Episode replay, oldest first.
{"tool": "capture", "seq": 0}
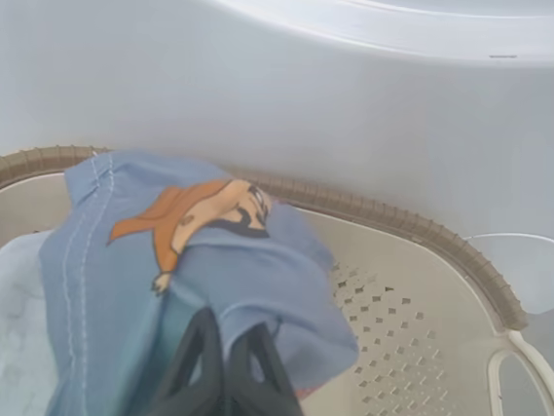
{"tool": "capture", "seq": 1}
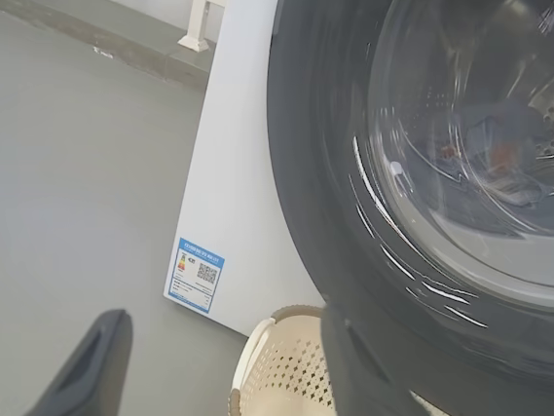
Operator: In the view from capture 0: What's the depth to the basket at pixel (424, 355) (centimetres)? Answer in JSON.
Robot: {"value_cm": 27.9}
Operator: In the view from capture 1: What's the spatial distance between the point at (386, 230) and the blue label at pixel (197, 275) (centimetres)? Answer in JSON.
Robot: {"value_cm": 25.7}
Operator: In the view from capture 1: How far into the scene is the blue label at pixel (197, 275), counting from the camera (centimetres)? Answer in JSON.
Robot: {"value_cm": 58.9}
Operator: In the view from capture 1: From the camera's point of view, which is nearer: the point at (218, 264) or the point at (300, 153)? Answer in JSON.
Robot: {"value": "point at (300, 153)"}
